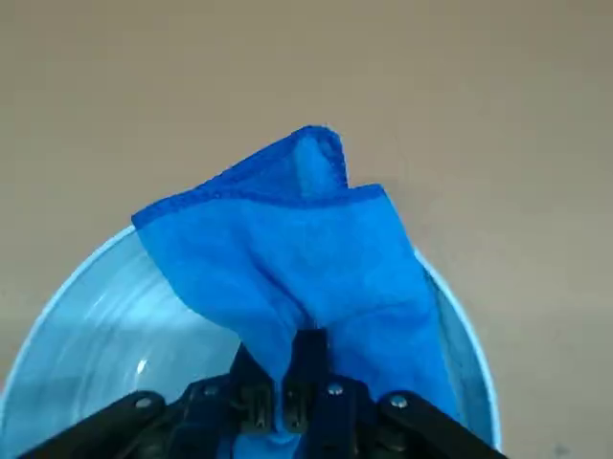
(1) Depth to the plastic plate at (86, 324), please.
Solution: approx. 6.4 inches
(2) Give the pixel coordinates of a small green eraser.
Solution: I don't see the small green eraser anywhere in the frame.
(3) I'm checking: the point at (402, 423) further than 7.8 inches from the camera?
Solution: nope
